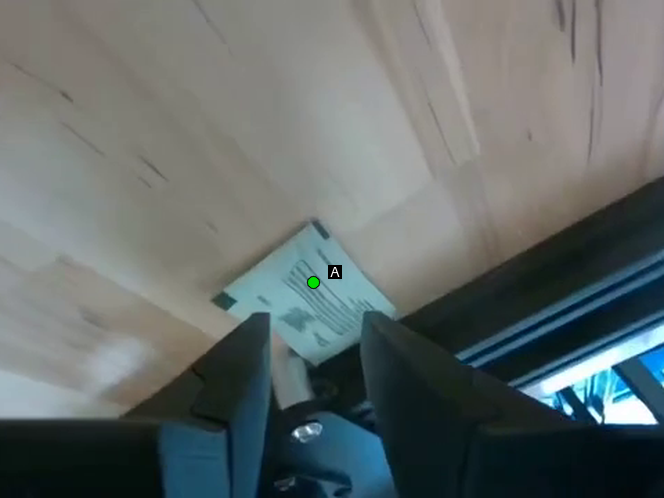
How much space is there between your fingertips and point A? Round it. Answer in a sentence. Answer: Point A sits 2 cm from the gripper's fingertips.
